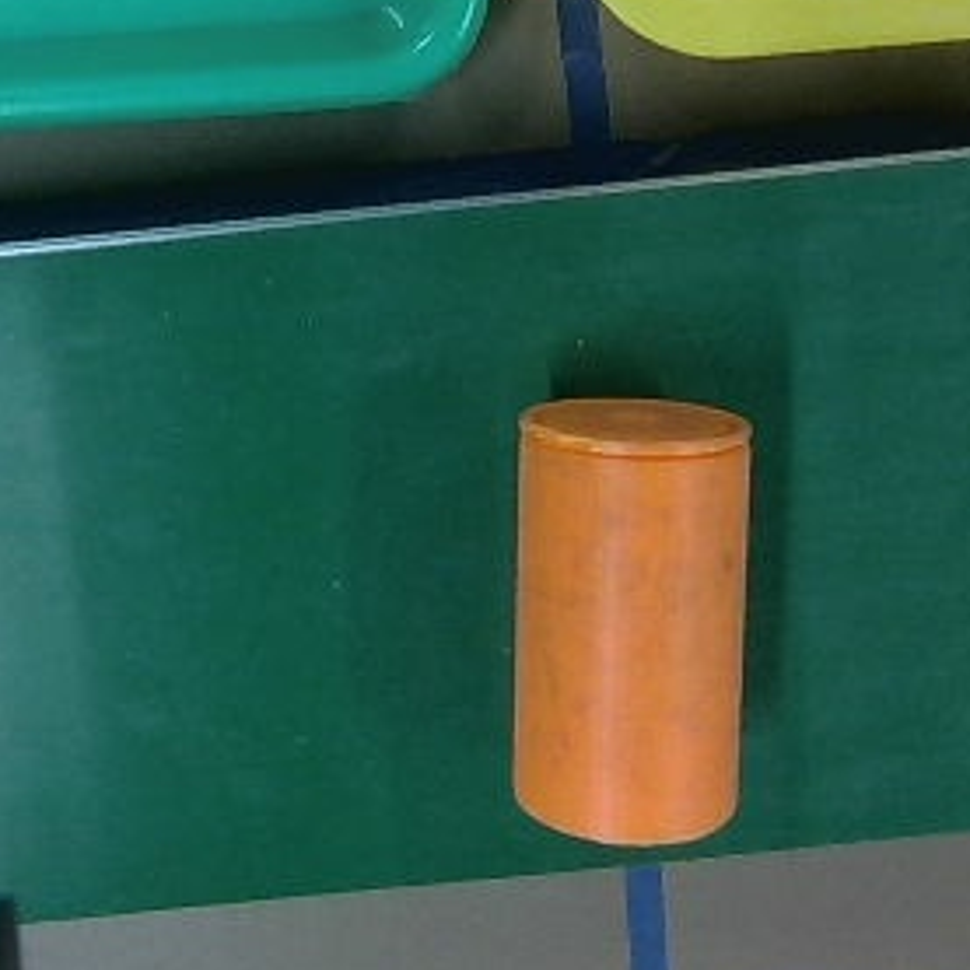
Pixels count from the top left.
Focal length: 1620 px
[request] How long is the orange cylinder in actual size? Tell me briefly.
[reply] close to 8.8 centimeters
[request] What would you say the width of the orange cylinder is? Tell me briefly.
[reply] 4.4 centimeters or so.
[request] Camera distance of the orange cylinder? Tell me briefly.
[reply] About 30.8 centimeters from the camera.
